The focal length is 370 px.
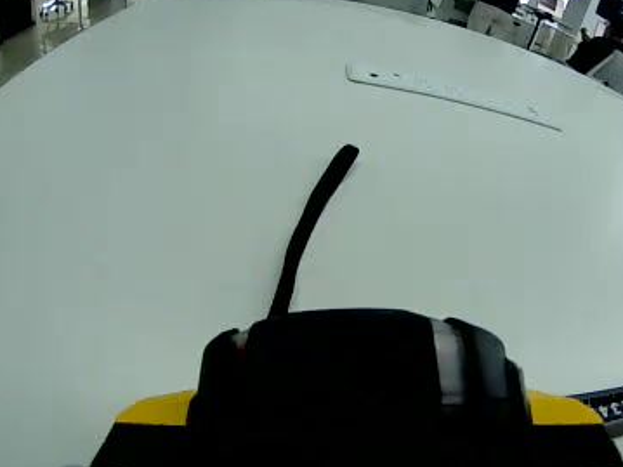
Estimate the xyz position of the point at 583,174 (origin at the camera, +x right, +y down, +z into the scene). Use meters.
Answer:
(0.300, -0.067, 0.321)

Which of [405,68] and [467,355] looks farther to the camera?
[405,68]

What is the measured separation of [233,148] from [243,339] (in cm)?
19.8

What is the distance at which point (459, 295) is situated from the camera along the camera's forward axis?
0.186 metres

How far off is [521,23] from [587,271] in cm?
363.3

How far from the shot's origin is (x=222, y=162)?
24.5 centimetres

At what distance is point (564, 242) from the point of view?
23.1 cm

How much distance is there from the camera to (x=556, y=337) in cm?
16.9

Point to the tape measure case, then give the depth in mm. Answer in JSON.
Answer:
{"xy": [344, 410], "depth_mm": 66}

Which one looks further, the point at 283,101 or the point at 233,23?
the point at 233,23

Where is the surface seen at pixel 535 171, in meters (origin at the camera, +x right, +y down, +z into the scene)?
(0.213, -0.061, 0.301)

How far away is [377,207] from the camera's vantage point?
0.756 ft

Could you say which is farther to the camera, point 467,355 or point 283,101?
point 283,101

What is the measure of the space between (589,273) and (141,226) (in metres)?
0.300

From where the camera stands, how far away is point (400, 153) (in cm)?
28.1

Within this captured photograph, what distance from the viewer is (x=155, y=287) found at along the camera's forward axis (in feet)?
0.555

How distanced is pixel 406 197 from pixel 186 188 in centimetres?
14.6

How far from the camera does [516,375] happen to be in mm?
76
